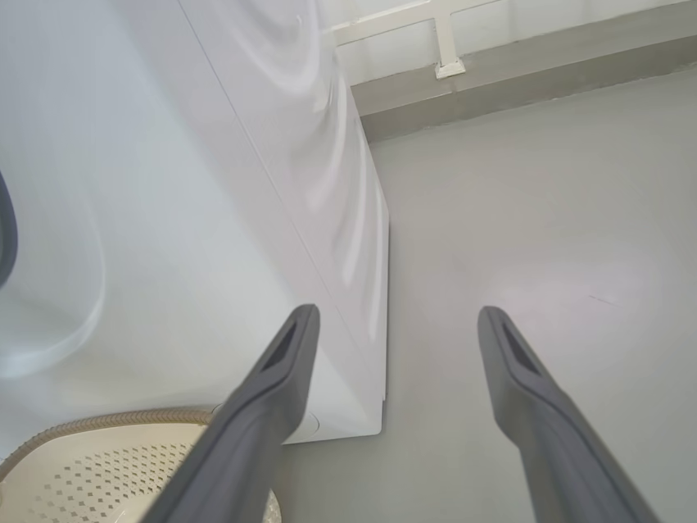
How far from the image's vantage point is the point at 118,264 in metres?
0.287

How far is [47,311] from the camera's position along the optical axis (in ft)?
1.170

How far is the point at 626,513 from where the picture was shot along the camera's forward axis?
0.052 meters

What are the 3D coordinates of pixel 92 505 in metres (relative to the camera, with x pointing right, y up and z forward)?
(-0.309, -0.294, 0.487)

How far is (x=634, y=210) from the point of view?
604mm

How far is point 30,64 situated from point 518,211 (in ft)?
2.174

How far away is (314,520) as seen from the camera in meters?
0.420

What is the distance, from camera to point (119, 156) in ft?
0.761

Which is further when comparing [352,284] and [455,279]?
[455,279]

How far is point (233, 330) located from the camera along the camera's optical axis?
327 millimetres

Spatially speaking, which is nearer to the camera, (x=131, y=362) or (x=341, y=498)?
(x=131, y=362)

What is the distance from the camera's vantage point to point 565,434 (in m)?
0.066

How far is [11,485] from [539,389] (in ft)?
1.869

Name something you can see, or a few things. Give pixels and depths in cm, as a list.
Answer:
- white washing machine [191, 161]: 23.0 cm

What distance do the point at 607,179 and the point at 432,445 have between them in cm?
56.1

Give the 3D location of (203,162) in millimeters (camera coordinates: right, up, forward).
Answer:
(-79, 54, 231)

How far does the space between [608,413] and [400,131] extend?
2.746 feet
